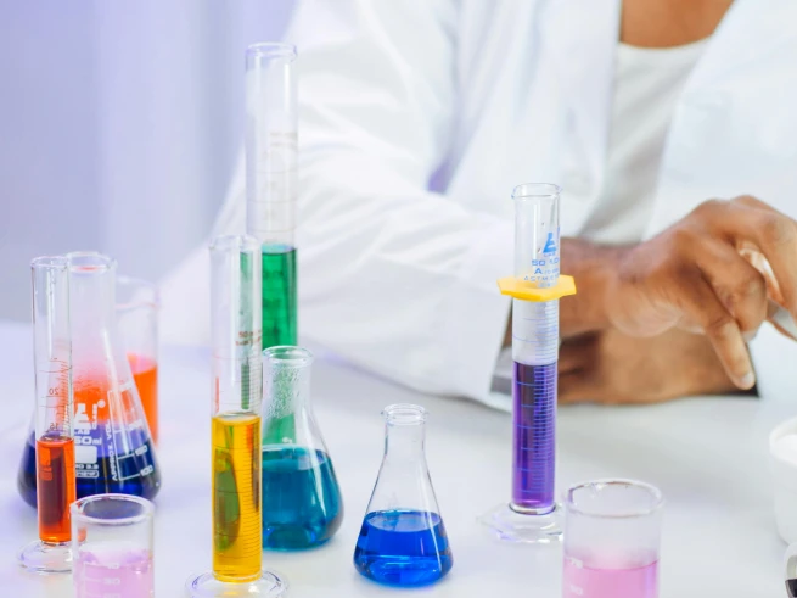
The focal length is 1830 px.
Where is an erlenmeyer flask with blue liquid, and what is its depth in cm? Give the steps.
Position in the image: (101, 393)
Edges: (89, 252), (108, 491)
Size in the image = √((108 − 89)² + (491 − 252)²) = 240 px
True size ≈ 12.9 cm
Depth = focal length × true size / size in the image = 1830 × 12.9 / 240 = 98.4 cm
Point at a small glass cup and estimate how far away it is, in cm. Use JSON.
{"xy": [611, 564], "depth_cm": 84.7}
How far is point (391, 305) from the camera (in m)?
1.234
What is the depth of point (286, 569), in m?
0.934
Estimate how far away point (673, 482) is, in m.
1.058
